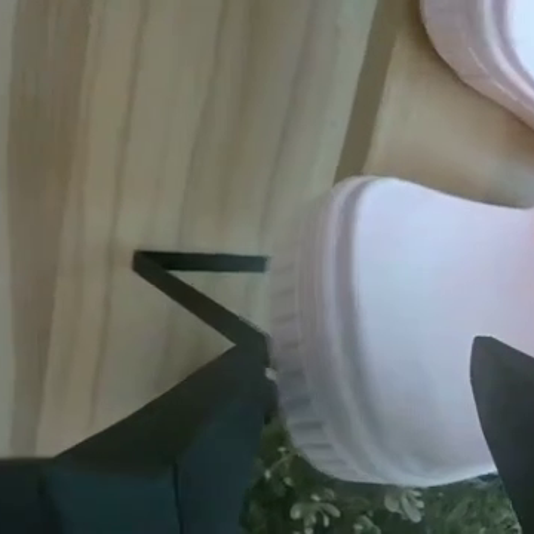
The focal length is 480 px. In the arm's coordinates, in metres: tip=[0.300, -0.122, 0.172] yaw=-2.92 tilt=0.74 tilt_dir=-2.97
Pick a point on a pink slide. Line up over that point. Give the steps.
Pink slide: pixel (414, 269)
Where the gripper would land: (377, 351)
Gap right in the picture ≈ 0.020 m
Gap up in the picture ≈ 0.013 m
Picture right, in the arm's axes = (cos(yaw), sin(yaw)) = (cos(-2.92), sin(-2.92)) = (-0.976, -0.220)
Picture up, in the arm's axes = (-sin(yaw), cos(yaw)) = (0.220, -0.976)
Move = gap right * picture right + gap up * picture up = 0.020 * (-0.976, -0.220) + 0.013 * (0.220, -0.976) = (-0.017, -0.017) m
New position = tip + move = (0.300, -0.122) + (-0.017, -0.017) = (0.283, -0.139) m
Length of the move = sqrt((-0.017)^2 + (-0.017)^2) = 0.024 m
Lined up before moving (within 0.02 m)? 0.024 >= 0.02, so no
